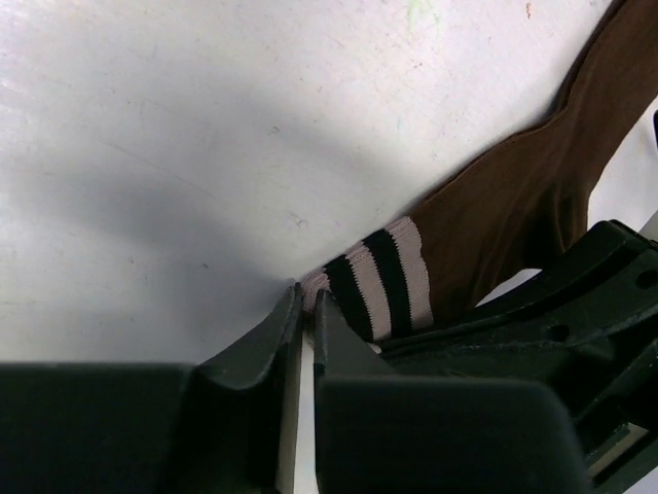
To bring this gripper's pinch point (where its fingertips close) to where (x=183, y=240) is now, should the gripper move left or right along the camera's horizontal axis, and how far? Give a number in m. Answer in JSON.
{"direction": "left", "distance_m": 0.038}

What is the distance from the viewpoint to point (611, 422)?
13.9 centimetres

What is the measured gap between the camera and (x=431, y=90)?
0.501 ft

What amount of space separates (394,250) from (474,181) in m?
0.05

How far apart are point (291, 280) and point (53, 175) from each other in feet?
0.26

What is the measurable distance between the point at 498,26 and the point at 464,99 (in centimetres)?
3.1

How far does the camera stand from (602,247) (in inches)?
6.13

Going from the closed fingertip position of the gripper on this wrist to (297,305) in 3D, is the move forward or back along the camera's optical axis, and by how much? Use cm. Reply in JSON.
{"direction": "back", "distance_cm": 2.4}

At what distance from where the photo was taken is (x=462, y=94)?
162 millimetres

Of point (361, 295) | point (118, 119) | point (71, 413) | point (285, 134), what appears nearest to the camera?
point (71, 413)

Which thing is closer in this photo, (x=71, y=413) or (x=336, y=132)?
(x=71, y=413)

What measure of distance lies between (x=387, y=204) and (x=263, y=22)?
7.9 cm

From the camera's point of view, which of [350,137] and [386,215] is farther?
[386,215]

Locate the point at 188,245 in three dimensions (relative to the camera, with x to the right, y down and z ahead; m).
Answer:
(-0.043, -0.001, 0.124)

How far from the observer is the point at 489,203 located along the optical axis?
0.606 feet

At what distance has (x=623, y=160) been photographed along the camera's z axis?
0.848ft

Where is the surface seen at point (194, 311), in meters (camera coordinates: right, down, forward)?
(-0.044, 0.020, 0.133)

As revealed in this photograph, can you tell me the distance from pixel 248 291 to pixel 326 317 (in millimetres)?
41

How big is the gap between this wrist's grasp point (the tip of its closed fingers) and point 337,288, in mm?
13

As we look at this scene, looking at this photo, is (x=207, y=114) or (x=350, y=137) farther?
(x=350, y=137)

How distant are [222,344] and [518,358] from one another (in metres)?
0.11

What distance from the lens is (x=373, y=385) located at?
34 mm

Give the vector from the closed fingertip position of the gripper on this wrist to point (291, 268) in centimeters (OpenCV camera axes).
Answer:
(-0.7, -1.1, -0.1)

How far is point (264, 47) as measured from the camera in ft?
0.38

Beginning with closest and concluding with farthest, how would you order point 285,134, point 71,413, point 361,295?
1. point 71,413
2. point 285,134
3. point 361,295

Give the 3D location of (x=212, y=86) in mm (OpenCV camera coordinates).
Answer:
(-32, -45, 111)

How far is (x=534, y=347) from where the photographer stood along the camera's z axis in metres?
0.14
